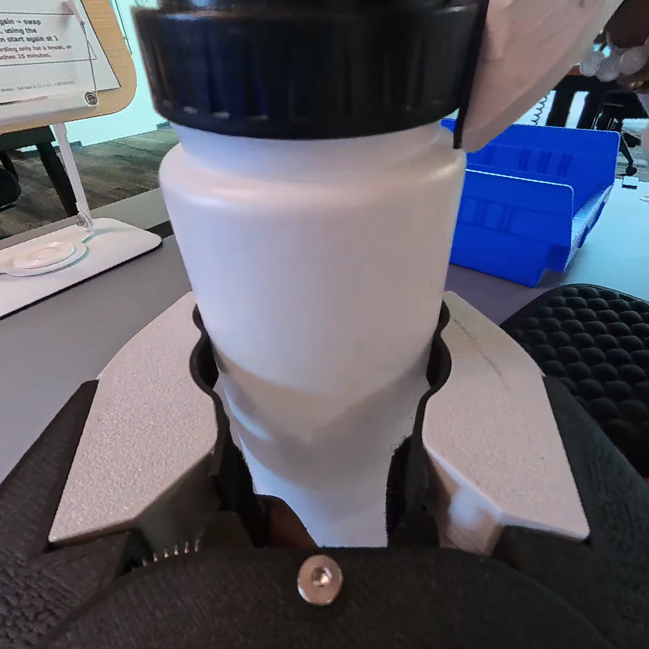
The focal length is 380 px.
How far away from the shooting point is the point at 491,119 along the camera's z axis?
71mm

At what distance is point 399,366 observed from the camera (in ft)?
0.310

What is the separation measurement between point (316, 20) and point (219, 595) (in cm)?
7.6

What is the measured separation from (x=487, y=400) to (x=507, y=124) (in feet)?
0.186

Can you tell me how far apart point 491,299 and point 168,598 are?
354 mm

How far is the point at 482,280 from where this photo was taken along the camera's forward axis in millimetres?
376

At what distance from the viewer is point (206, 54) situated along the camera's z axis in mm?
54

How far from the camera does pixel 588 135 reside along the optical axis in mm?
426

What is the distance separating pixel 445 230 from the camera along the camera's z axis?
80mm

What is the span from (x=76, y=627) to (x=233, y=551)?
1.9 centimetres

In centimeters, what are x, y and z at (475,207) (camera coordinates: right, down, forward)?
(14.2, -11.0, 34.7)

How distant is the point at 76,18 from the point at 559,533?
55.5cm

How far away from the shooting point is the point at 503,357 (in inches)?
3.68

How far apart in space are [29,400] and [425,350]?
0.997 ft

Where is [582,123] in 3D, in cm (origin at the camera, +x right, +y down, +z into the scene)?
(155.3, -121.0, 223.1)

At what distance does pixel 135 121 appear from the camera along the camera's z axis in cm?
439.3

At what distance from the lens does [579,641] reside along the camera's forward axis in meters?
0.044

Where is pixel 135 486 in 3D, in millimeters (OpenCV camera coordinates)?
(-32, 28, 65)
